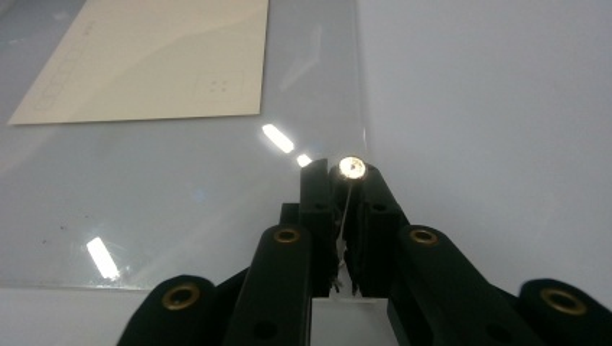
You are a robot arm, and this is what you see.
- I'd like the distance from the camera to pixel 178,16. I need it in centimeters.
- It's roughly 22.2 centimeters from the lens.
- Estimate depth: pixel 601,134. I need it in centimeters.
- Estimated at 15.5 centimeters.
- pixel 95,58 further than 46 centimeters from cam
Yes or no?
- no
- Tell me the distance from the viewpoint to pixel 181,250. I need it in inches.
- Around 5.2 inches.
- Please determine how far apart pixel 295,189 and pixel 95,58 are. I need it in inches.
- approx 6.4 inches
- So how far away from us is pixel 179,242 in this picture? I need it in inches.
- Around 5.2 inches.
